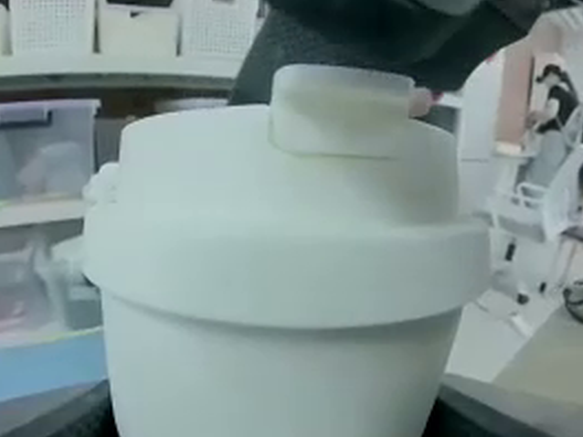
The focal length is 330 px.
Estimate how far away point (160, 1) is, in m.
1.386
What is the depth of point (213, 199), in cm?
6.3
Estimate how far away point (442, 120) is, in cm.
180.1
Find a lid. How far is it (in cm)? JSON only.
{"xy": [316, 206], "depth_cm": 6.0}
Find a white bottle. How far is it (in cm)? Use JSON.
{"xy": [285, 261], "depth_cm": 5.6}
